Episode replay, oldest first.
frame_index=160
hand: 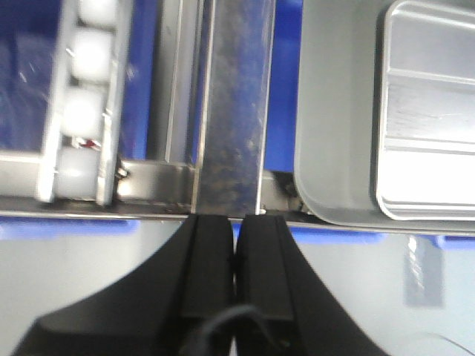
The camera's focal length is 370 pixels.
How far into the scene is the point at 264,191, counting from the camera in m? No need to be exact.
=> 0.22 m
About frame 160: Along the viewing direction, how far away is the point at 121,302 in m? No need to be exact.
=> 0.07 m
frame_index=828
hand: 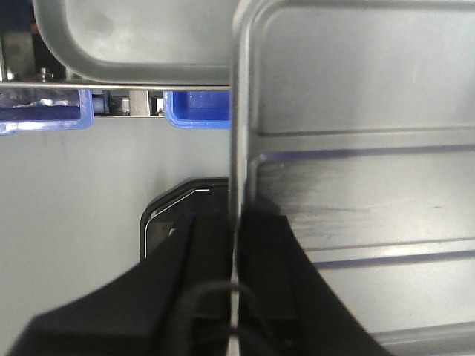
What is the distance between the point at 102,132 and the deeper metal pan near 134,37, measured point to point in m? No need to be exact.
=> 0.77 m
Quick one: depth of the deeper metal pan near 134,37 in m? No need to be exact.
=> 0.21 m
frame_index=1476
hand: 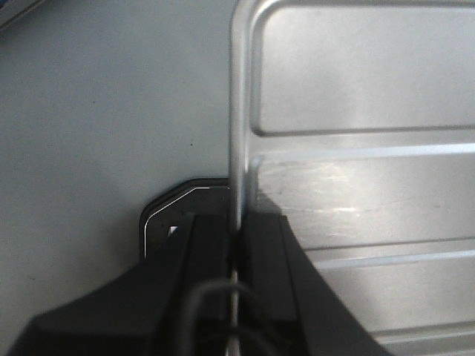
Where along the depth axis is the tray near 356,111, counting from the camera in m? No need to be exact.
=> 0.12 m
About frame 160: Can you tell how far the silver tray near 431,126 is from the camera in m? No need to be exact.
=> 0.26 m
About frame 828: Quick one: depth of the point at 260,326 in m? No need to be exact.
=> 0.07 m
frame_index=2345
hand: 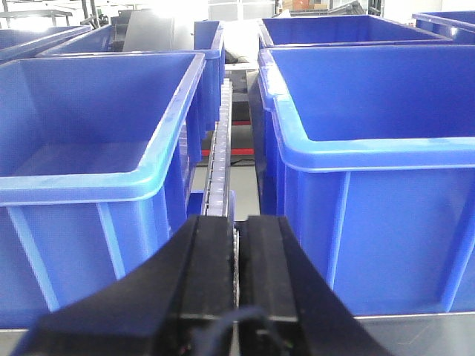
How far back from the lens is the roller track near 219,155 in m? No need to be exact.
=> 0.67 m
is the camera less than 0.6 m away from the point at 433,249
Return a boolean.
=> True
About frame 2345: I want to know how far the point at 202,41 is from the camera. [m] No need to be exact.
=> 1.06 m
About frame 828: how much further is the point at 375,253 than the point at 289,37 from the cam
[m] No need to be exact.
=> 0.03 m
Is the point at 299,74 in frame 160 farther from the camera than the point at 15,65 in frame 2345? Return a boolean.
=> False
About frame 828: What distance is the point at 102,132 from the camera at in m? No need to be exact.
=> 0.94 m
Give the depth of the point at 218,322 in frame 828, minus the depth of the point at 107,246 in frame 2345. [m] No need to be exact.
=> -0.19 m
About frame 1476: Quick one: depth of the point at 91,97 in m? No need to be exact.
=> 0.91 m
